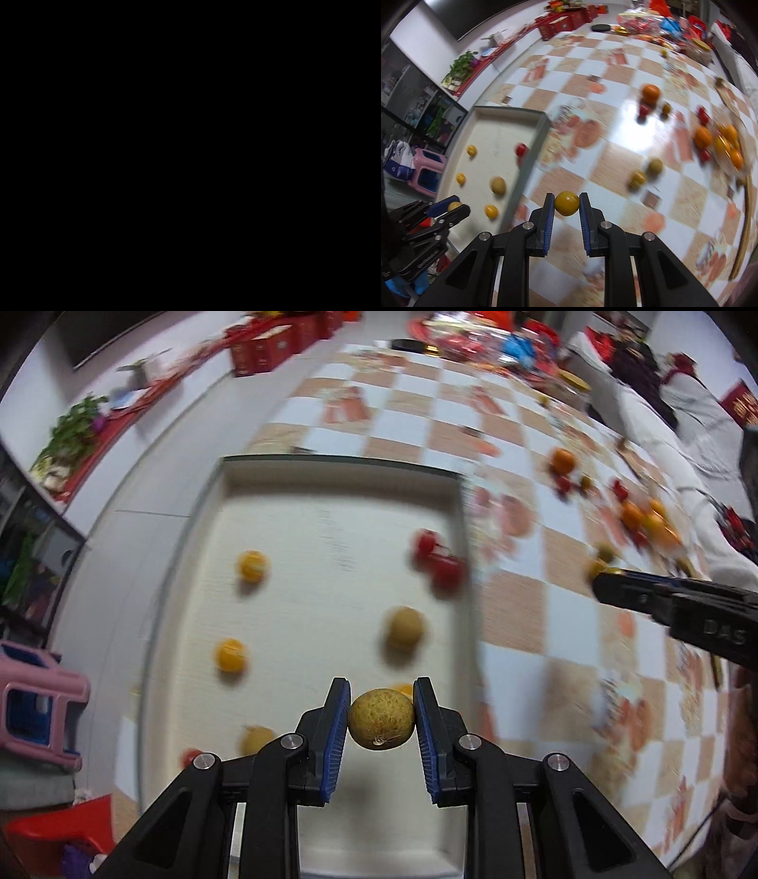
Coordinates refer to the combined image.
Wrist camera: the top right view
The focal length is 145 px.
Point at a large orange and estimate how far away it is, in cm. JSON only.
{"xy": [651, 94], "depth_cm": 18.9}
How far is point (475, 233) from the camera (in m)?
0.21
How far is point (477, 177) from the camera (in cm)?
24.4
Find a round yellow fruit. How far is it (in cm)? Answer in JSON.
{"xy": [566, 203], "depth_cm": 11.4}
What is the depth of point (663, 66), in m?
0.23
